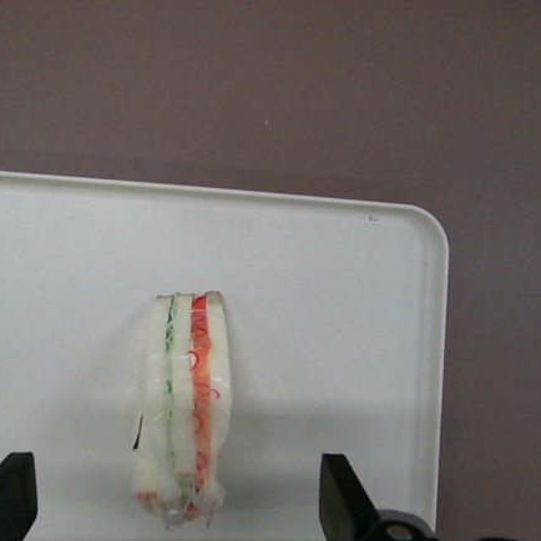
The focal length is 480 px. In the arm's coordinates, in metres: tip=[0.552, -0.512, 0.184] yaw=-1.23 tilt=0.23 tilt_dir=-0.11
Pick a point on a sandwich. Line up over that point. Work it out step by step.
Sandwich: at (182, 404)
Spot straight below the gripper: (175, 403)
Offset right in the image: about 0.004 m
Offset up in the image: about 0.000 m
Image right, in the arm's axes = (cos(yaw), sin(yaw)) = (cos(-1.23), sin(-1.23)) = (0.334, -0.942)
Image up, in the arm's axes = (-sin(yaw), cos(yaw)) = (0.942, 0.334)
Move = offset right * image right + offset up * image up = 0.004 * (0.334, -0.942) + 0.000 * (0.942, 0.334) = (0.001, -0.004) m
Target = tip + move = (0.552, -0.512) + (0.001, -0.004) = (0.553, -0.516) m
Length of the move = sqrt(0.001^2 + (-0.004)^2) = 0.004 m
Lined up before the move (within 0.02 m)? 0.004 < 0.02, so yes
